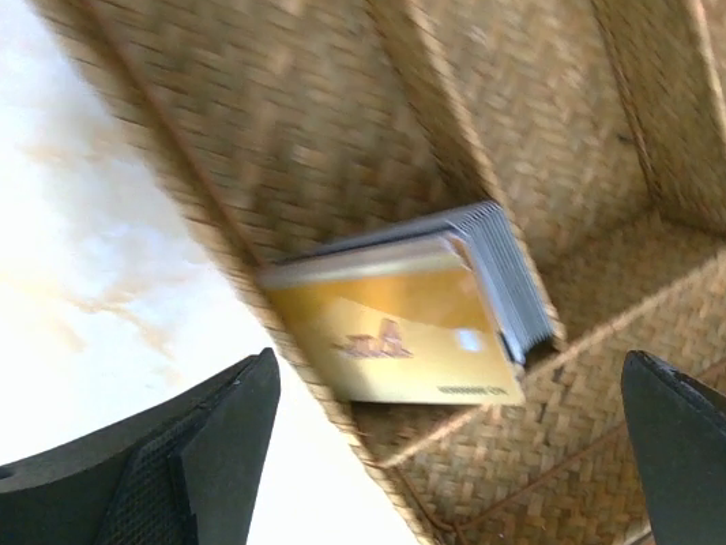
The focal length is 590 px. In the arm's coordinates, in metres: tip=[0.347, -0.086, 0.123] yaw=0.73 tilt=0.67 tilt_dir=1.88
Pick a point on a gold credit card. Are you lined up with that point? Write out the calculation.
Gold credit card: pixel (392, 324)
Where the gripper would land if lowered straight down: (411, 321)
Error right in the image ≈ -0.004 m
Error up in the image ≈ -0.003 m
Image right, in the arm's axes = (cos(yaw), sin(yaw)) = (cos(0.73), sin(0.73)) = (0.745, 0.667)
Image up, in the arm's axes = (-sin(yaw), cos(yaw)) = (-0.667, 0.745)
Move = error right × image right + error up × image up = -0.004 × (0.745, 0.667) + (-0.003) × (-0.667, 0.745) = (-0.001, -0.005) m
Target = tip + move = (0.347, -0.086) + (-0.001, -0.005) = (0.346, -0.091) m
Distance to move = √((-0.001)² + (-0.005)²) = 0.005 m
Lined up (within 0.02 m)? 0.005 < 0.02, so yes
